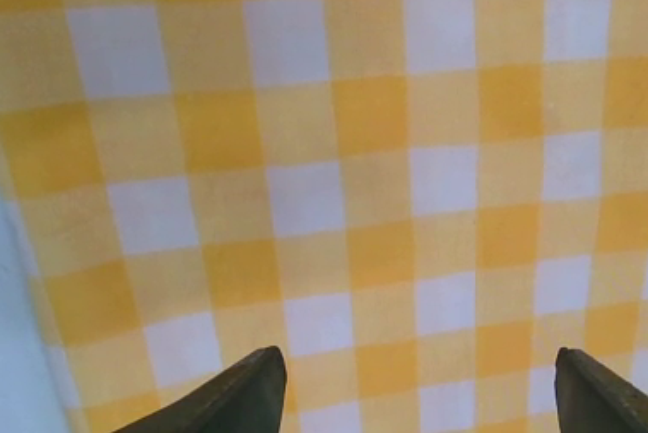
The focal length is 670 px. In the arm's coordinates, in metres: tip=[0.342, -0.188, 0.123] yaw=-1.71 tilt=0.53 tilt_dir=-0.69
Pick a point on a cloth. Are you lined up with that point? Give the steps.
Cloth: pixel (418, 125)
Spot straight below the gripper: (337, 213)
Offset right in the picture: about 0.029 m
Offset up in the picture: about 0.029 m
Picture right, in the arm's axes = (cos(yaw), sin(yaw)) = (cos(-1.71), sin(-1.71)) = (-0.139, -0.990)
Picture up, in the arm's axes = (-sin(yaw), cos(yaw)) = (0.990, -0.139)
Move = offset right * picture right + offset up * picture up = 0.029 * (-0.139, -0.990) + 0.029 * (0.990, -0.139) = (0.025, -0.033) m
Goal = tip + move = (0.342, -0.188) + (0.025, -0.033) = (0.367, -0.221) m
Distance to move = sqrt(0.025^2 + (-0.033)^2) = 0.041 m
Lined up (within 0.02 m)? 0.041 >= 0.02, so no
